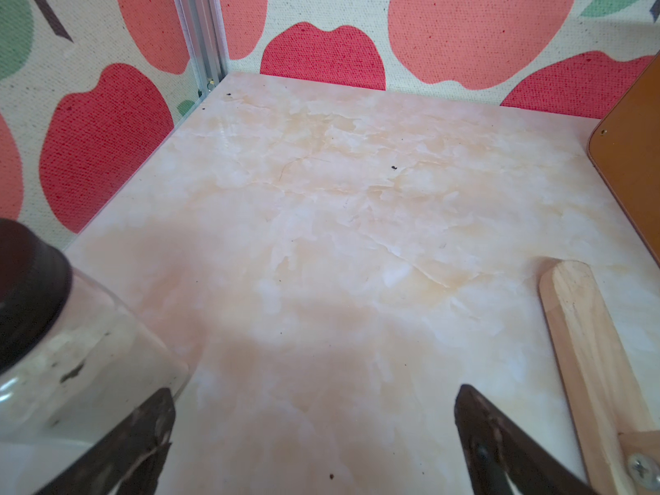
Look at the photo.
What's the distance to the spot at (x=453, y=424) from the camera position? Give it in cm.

It's about 14.8 cm away.

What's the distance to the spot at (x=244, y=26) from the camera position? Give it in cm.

It's about 35.7 cm away.

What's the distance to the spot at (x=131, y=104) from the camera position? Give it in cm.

It's about 29.0 cm away.

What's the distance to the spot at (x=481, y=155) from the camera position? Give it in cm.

It's about 28.5 cm away.

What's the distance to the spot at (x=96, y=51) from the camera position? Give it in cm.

It's about 24.4 cm away.

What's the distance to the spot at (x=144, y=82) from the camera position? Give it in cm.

It's about 30.4 cm away.

